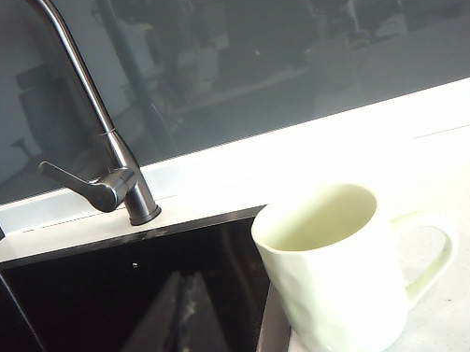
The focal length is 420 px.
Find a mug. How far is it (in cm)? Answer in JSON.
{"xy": [327, 249], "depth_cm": 25.1}
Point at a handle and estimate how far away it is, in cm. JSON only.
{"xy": [426, 279], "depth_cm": 28.2}
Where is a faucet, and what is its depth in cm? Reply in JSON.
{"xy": [123, 183], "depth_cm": 58.2}
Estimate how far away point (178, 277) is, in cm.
49.2
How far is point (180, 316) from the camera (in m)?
0.430
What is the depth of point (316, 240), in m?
0.324
